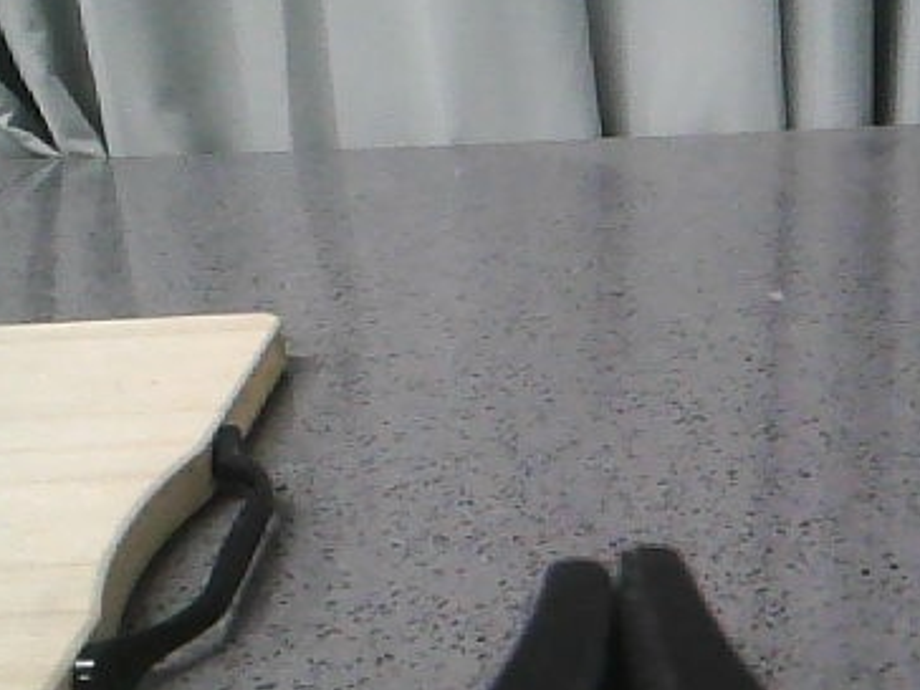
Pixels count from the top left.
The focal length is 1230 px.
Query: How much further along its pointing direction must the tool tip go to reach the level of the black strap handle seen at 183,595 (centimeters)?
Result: 15.9 cm
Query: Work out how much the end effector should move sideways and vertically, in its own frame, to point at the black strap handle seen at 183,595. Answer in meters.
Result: left: 0.105 m, down: 0.099 m
